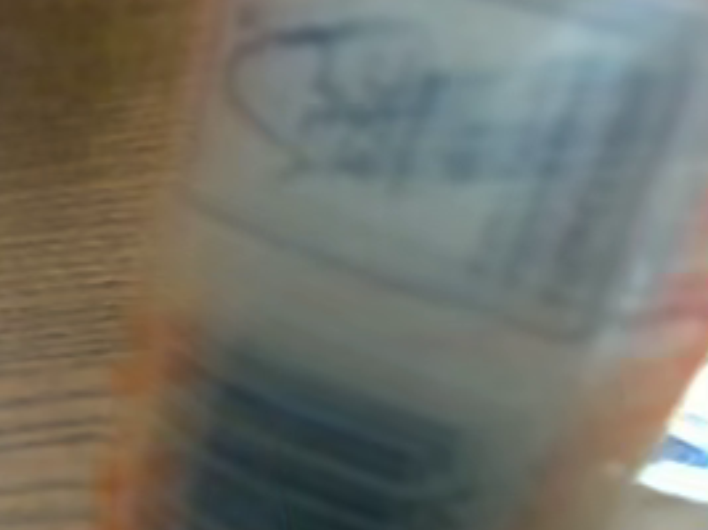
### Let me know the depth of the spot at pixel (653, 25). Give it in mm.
The spot at pixel (653, 25) sits about 128 millimeters away.

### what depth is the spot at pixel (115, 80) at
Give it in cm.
Roughly 13.1 centimeters from the viewpoint.

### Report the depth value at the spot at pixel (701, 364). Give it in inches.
5.1 inches, roughly.

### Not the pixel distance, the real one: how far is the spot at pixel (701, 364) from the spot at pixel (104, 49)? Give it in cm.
It's about 10.0 centimeters.

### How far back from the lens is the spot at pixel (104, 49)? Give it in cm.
Maybe 12.9 centimeters.

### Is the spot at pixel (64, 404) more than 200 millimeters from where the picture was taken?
no

